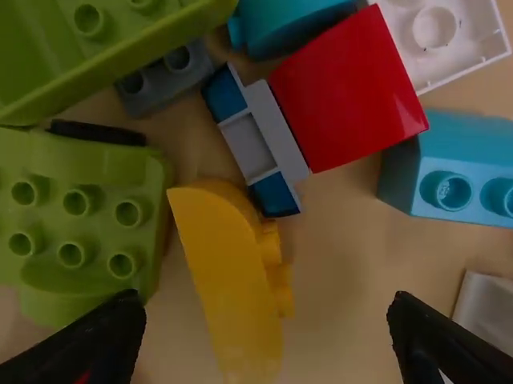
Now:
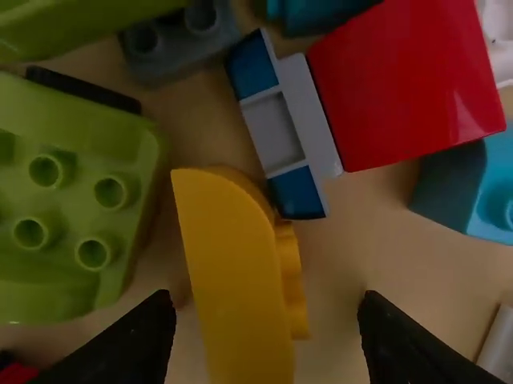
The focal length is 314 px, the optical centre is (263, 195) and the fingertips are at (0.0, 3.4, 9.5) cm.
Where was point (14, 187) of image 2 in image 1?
[54, 219]
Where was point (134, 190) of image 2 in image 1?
[147, 209]
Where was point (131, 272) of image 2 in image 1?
[156, 277]
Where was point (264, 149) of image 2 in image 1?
[244, 161]
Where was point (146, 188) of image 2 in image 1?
[157, 205]
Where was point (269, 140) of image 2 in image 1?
[246, 153]
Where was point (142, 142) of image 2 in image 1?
[147, 167]
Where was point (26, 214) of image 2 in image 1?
[66, 239]
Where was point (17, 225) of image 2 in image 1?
[60, 249]
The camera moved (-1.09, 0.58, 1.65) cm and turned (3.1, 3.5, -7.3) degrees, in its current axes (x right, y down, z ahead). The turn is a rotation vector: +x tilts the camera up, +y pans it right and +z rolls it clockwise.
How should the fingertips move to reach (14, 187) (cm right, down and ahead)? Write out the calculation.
In image 1: (54, 219)
Lens distortion: small
Corrected for the turn = (54, 219) rotated by (-3.1, -3.5, 7.3) degrees = (22, 208)
Shift in y = 208 - 187 = 21 px
Pixels from centre = 208 - 195 = 13 px
Depth = (focal length × move down - pixels from centre × move ahead) / shift = (314 × 0.58 - 13 × 1.65) / 21 = (182.12 - 21.45) / 21 = 160.67 / 21 = 7.7 cm
Right of the camera = (x - centre x) × depth / focal length = (14 - 263) × 7.7 / 314 = -6.1 cm
Down from the camera = (y - centre y) × depth / focal length = (187 - 195) × 7.7 / 314 = -0.2 cm
From the fingertips = (right, down, depth) - fingertips = (-6.1, -0.2, 7.7) - (0.0, 3.4, 9.5) = (-6.1, -3.6, -1.8) cm
Between the fingers? no
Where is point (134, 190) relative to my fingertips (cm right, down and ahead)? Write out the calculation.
In image 1: (147, 209)
Lens distortion: small
Corrected for the turn = (147, 209) rotated by (-3.1, -3.5, 7.3) degrees = (122, 210)
Shift in y = 210 - 190 = 20 px
Pixels from centre = 210 - 195 = 15 px
Depth = (focal length × move down - pixels from centre × move ahead) / shift = (314 × 0.58 - 15 × 1.65) / 20 = (182.12 - 24.75) / 20 = 157.37 / 20 = 7.9 cm
Right of the camera = (x - centre x) × depth / focal length = (134 - 263) × 7.9 / 314 = -3.2 cm
Down from the camera = (y - centre y) × depth / focal length = (190 - 195) × 7.9 / 314 = -0.1 cm
From the fingertips = (right, down, depth) - fingertips = (-3.2, -0.1, 7.9) - (0.0, 3.4, 9.5) = (-3.2, -3.5, -1.6) cm
Between the fingers? no
